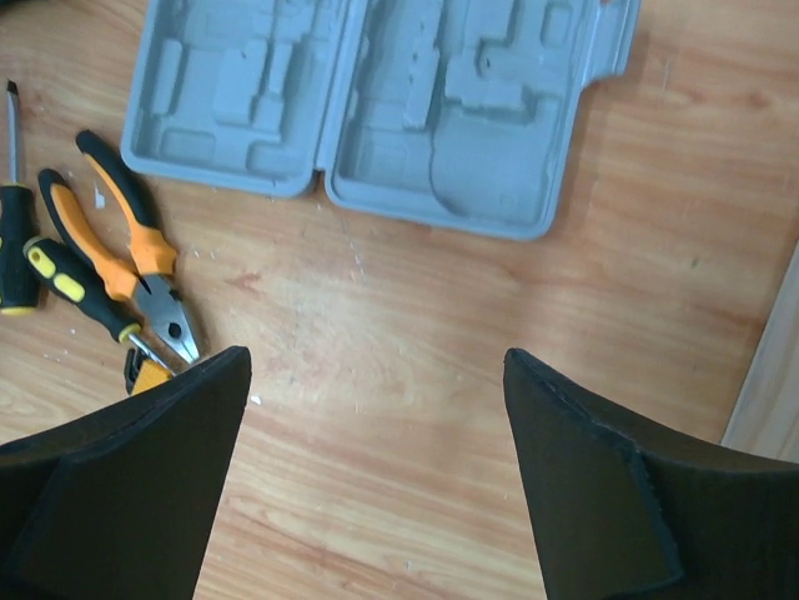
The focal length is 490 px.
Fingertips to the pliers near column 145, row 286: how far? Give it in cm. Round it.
About 20 cm.
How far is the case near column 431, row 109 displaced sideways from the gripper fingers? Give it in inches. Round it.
Right by 1 in.
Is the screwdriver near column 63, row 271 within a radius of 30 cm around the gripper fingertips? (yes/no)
Yes.
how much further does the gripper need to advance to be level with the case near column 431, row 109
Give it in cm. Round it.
About 16 cm.
